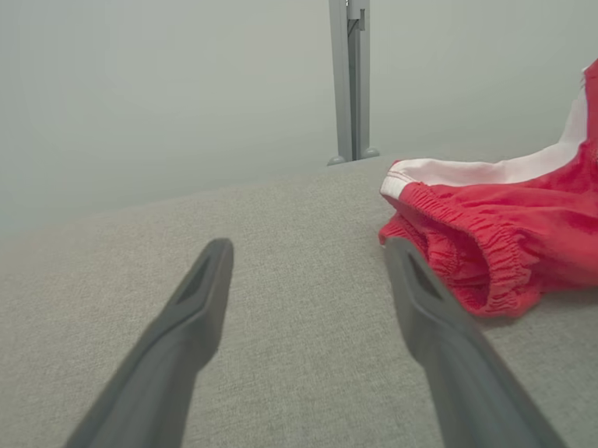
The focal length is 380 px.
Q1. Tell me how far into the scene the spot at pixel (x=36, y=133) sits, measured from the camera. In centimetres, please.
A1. 62.7 cm.

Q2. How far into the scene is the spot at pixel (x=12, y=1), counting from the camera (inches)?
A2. 21.1 in.

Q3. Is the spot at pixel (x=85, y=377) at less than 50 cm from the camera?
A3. Yes.

